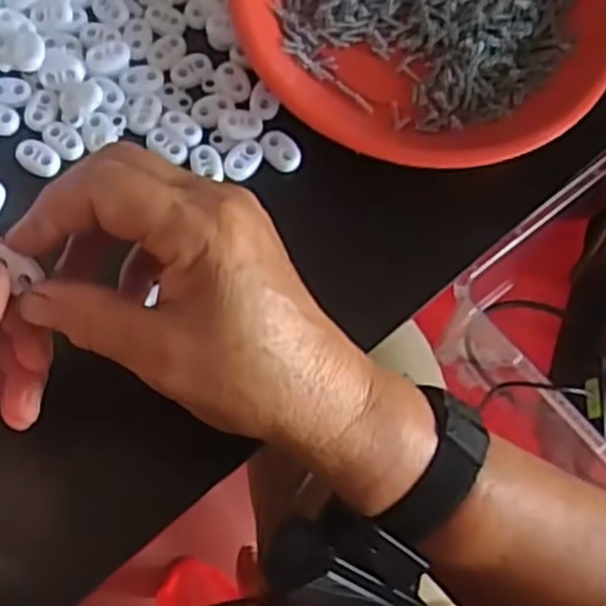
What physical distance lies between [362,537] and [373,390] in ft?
0.19

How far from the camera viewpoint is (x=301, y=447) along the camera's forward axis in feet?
0.86

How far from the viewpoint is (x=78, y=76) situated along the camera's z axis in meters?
0.37

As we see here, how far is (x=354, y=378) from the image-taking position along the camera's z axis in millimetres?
268

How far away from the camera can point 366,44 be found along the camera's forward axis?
411mm

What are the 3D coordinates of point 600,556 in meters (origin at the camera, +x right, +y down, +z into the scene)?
(0.113, 0.099, 0.294)

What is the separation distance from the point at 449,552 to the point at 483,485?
0.096ft

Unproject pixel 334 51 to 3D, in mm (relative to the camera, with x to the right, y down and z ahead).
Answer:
(13, -128, 407)

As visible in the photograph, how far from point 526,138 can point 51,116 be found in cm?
23.0

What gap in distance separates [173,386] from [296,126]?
0.18 m

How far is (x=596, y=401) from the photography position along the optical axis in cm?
61.4

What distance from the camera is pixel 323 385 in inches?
10.14

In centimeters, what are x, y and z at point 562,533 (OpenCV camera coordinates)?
(9.9, 9.0, 29.2)

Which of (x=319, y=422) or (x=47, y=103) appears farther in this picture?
(x=47, y=103)

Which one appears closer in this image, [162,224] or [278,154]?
[162,224]

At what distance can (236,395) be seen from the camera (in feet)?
0.81

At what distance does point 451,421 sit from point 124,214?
0.14m

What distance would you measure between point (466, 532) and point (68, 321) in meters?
0.17

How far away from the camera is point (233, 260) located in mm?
239

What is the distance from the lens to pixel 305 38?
405 millimetres
